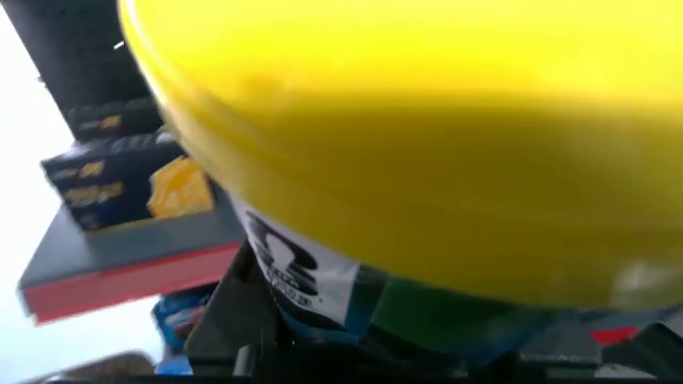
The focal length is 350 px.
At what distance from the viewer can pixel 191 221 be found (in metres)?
0.435

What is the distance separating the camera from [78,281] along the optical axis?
37.5 centimetres

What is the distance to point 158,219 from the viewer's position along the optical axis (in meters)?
0.436

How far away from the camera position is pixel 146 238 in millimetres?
414

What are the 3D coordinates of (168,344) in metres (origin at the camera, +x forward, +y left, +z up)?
(0.726, 0.364, -0.311)

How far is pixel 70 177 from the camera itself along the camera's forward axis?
37.7 centimetres

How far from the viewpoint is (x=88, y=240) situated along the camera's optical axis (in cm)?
41.5

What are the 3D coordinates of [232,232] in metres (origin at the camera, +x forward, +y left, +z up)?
(0.418, 0.131, -0.043)

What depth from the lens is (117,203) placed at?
1.347ft

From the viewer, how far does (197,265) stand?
1.321 ft

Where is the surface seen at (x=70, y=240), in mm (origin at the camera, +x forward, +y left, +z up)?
(416, 326, -54)

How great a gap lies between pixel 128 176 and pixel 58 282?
0.133 metres

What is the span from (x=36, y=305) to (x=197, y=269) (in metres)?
0.167

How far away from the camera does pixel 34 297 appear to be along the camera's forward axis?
1.203 ft
